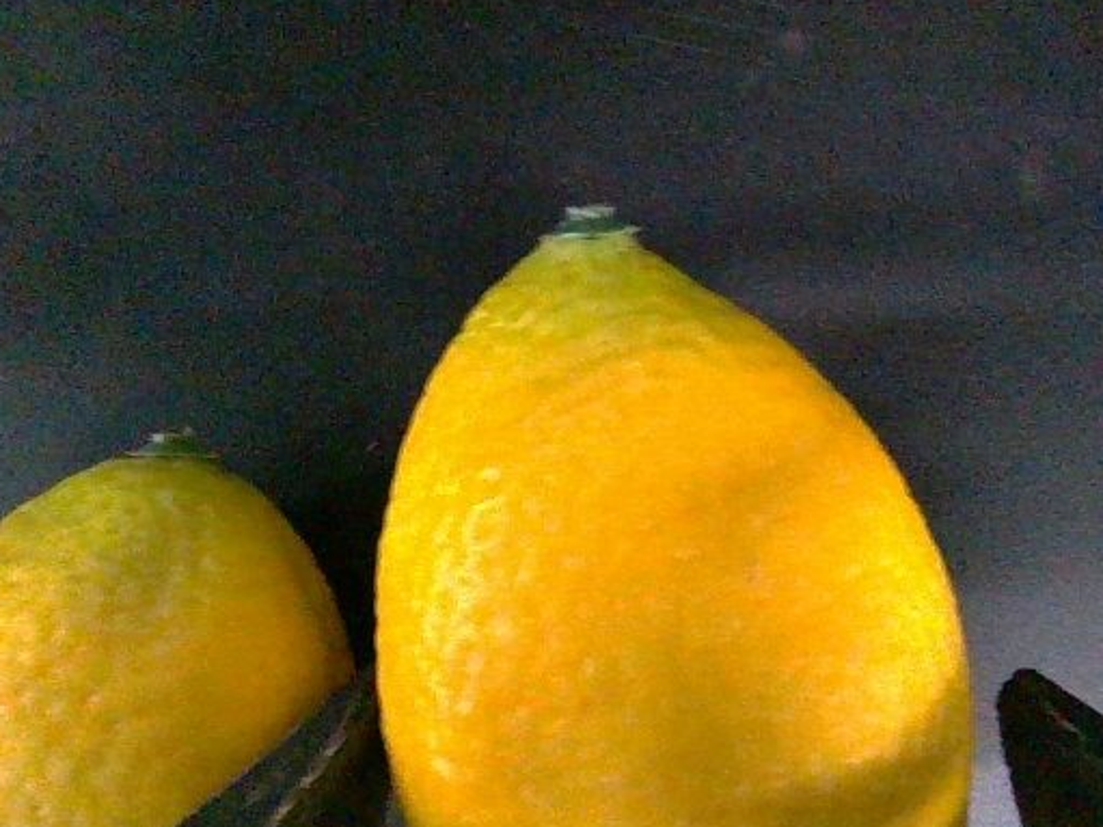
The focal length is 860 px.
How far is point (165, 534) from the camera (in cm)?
9.3
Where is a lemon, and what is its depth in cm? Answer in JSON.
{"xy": [672, 657], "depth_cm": 6.9}
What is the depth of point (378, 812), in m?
0.091
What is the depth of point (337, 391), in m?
0.130
